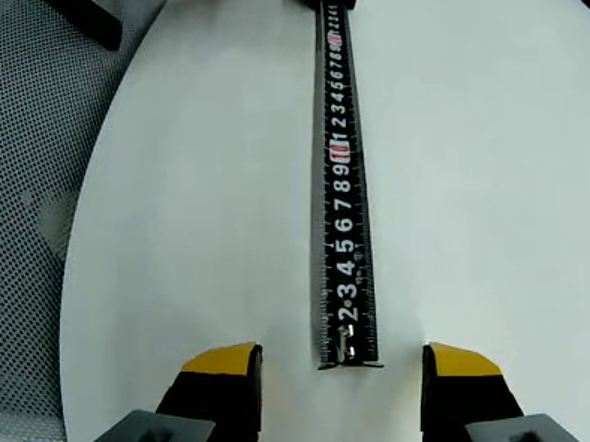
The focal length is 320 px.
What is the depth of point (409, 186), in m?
0.167
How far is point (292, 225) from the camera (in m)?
0.157
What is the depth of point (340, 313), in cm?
12.8
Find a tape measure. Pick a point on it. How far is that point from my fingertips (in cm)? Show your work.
Where the fingertips would meet: pixel (351, 334), depth ≈ 12.5 cm
Tape measure: pixel (343, 276), depth ≈ 13.6 cm
Ahead = object depth - fingertip depth = 13.6 - 12.5 = 1.1 cm
Right of the fingertips ≈ -0.3 cm
Down from the fingertips ≈ -2.3 cm
Total distance = √(ahead² + right² + down²) = √(1.1² + (-0.3)² + (-2.3)²) = 2.6 cm
